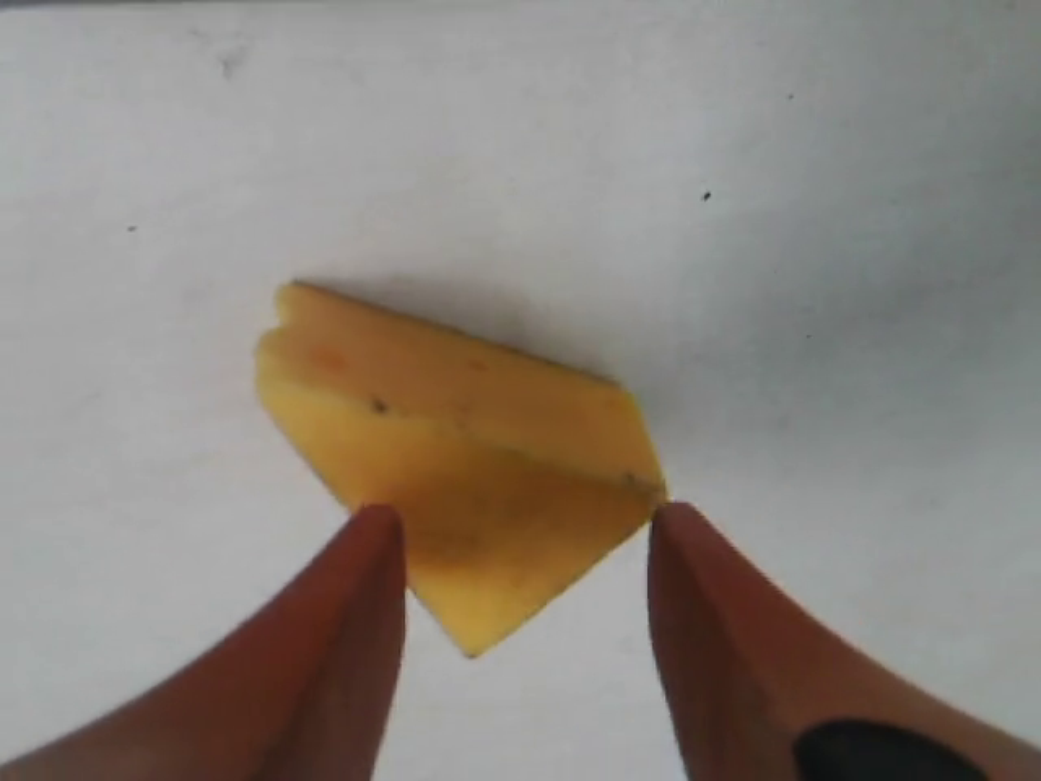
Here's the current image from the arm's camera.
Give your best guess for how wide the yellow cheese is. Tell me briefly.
59 mm or so.

